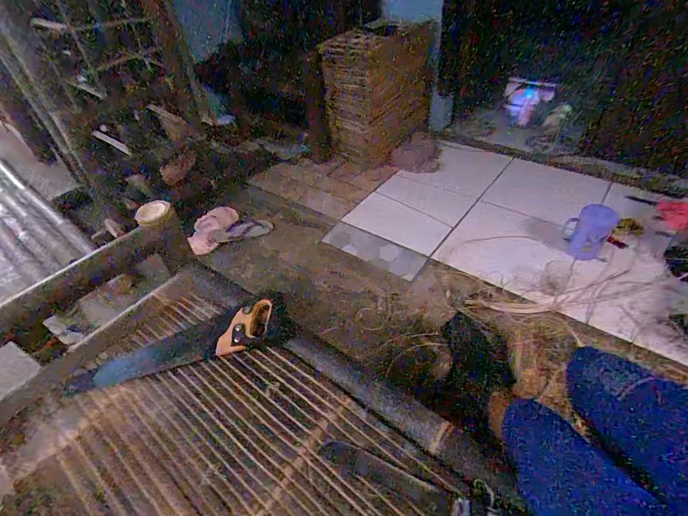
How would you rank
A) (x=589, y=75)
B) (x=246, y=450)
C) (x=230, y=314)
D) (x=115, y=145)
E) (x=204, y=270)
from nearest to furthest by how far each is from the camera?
(x=589, y=75), (x=246, y=450), (x=230, y=314), (x=204, y=270), (x=115, y=145)

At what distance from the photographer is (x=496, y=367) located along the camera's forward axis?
0.949 meters

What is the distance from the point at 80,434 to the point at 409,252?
932mm

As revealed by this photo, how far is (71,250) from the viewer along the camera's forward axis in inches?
53.14

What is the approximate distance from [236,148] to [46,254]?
2.687 feet

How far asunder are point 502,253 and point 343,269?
50.2 cm

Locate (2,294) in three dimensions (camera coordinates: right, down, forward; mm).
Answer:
(-1049, 112, 1131)

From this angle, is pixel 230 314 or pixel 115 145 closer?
pixel 230 314

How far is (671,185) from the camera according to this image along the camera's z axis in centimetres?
113.3

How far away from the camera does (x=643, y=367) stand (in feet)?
2.916

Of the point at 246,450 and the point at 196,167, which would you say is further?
the point at 196,167

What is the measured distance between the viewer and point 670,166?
111.1cm

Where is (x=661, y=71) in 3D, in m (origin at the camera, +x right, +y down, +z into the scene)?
(0.475, -0.279, 0.554)

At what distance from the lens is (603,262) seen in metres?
1.097

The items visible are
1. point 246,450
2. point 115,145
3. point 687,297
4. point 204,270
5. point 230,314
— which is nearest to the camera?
point 246,450

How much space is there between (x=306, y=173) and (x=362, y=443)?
1.071 metres

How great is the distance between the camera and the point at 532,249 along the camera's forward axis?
1143 millimetres

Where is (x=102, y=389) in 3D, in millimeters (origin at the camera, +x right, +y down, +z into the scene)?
(-443, 242, 678)

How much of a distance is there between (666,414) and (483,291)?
0.467 meters

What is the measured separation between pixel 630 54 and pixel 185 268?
0.885 metres

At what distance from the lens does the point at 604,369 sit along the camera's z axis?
2.952ft

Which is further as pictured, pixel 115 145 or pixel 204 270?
pixel 115 145

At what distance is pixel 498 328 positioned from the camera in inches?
39.13
